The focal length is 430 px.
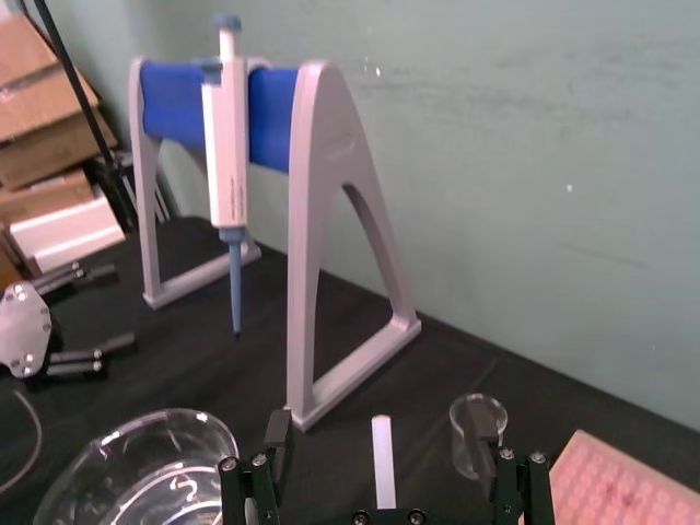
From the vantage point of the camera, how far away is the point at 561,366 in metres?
0.720

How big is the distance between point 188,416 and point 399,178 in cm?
60.1

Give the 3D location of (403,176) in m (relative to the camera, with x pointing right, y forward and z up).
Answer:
(0.085, 0.756, 0.163)

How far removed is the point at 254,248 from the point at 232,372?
232 mm

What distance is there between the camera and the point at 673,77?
0.443 m

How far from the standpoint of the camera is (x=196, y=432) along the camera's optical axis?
24.6 centimetres

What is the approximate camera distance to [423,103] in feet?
2.160

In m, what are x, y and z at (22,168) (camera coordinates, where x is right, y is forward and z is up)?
(-1.122, 1.442, 0.340)

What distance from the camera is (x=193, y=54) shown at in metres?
1.031

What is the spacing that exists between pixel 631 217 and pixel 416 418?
389 mm

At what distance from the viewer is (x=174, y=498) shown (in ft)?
0.813

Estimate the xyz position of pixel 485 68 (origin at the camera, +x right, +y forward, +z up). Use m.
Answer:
(0.174, 0.568, 0.268)

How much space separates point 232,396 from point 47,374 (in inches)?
6.08

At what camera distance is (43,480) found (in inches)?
13.86

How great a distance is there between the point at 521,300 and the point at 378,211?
453mm

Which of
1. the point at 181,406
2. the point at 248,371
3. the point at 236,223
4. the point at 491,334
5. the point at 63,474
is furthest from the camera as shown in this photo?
the point at 491,334

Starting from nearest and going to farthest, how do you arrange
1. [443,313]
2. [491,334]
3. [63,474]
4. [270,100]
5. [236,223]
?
[63,474] → [270,100] → [236,223] → [491,334] → [443,313]

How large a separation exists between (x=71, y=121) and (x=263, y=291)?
1.359 m

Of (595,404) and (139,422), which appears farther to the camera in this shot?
(595,404)

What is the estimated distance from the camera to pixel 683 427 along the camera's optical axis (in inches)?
13.03

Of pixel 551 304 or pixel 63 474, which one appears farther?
pixel 551 304

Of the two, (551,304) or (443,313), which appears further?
(443,313)

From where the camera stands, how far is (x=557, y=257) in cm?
62.9
